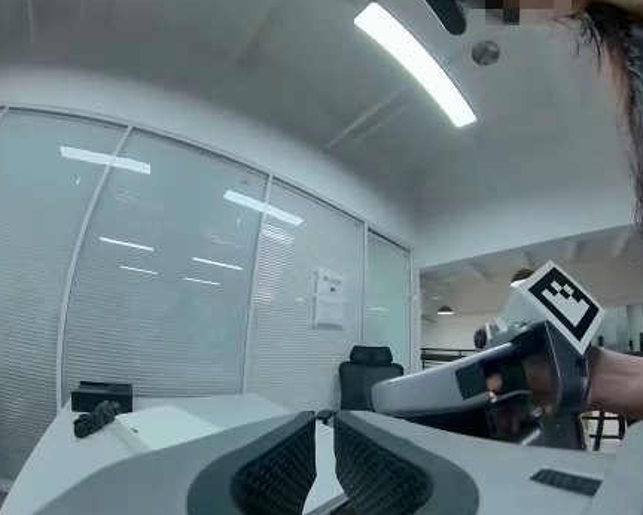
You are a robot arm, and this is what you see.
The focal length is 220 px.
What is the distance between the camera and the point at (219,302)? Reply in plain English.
The estimated depth of the point at (219,302) from the camera is 124.8cm.
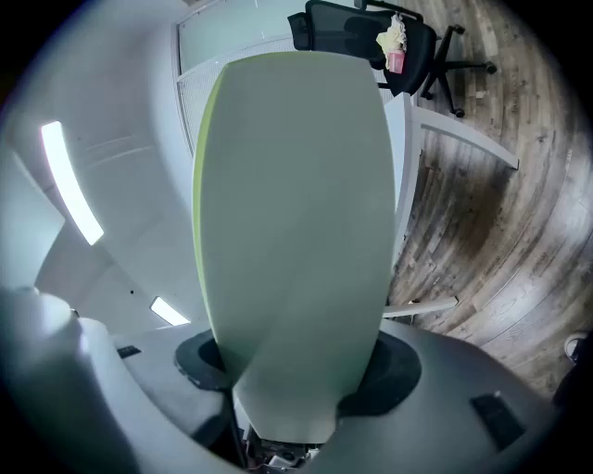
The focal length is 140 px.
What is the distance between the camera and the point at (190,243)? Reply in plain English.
The estimated depth of the point at (190,243) from the camera is 207.0cm.
